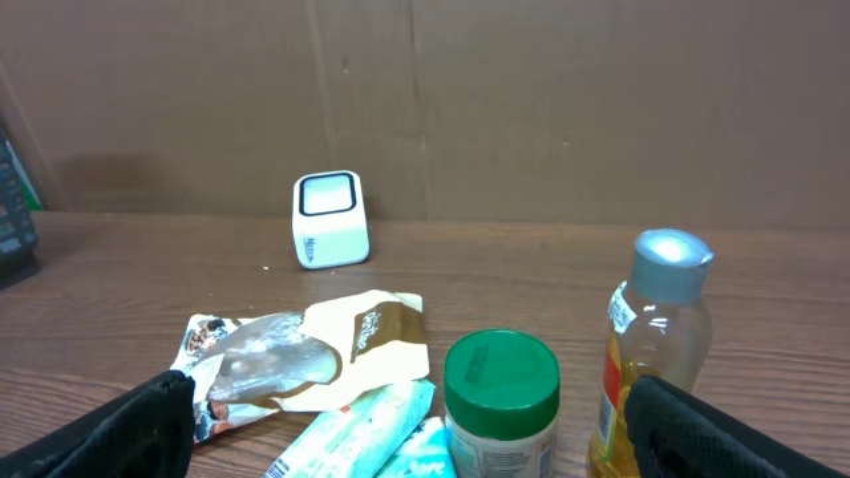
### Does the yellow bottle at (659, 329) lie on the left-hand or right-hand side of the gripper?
Hmm, right.

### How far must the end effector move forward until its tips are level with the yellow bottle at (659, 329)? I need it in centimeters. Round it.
About 9 centimeters along the axis.

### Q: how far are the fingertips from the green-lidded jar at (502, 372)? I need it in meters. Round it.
Looks like 0.16 meters.

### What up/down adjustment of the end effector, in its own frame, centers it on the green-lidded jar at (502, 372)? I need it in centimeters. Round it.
Go 10 centimeters down.

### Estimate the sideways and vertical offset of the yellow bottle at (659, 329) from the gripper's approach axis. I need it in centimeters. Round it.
It's 11 centimeters right and 5 centimeters down.

